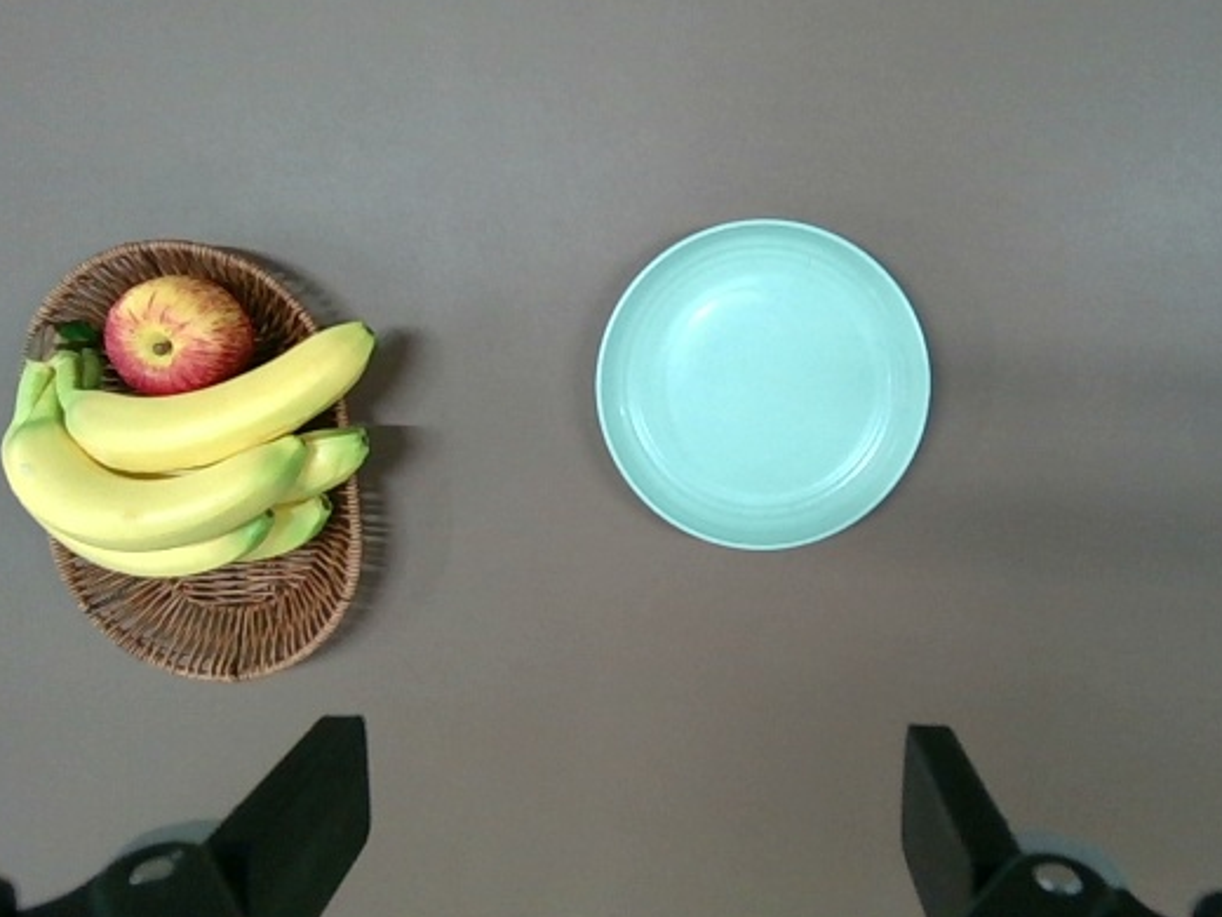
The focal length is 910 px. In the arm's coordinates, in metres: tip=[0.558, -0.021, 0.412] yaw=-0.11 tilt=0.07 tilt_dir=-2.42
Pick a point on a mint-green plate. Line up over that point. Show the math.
Mint-green plate: pixel (764, 356)
Going straight down, the gripper lands at: (709, 440)
Gap right in the image ~ 0.035 m
Gap up in the image ~ 0.052 m
Image right, in the arm's axes = (cos(yaw), sin(yaw)) = (cos(-0.11), sin(-0.11)) = (0.994, -0.110)
Image up, in the arm's axes = (-sin(yaw), cos(yaw)) = (0.110, 0.994)
Move = gap right * image right + gap up * image up = 0.035 * (0.994, -0.110) + 0.052 * (0.110, 0.994) = (0.041, 0.048) m
Goal = tip + move = (0.558, -0.021) + (0.041, 0.048) = (0.599, 0.027) m
Distance to move = sqrt(0.041**2 + 0.048**2) = 0.063 m
Lined up before moving (within 0.02 m)? 0.063 >= 0.02, so no
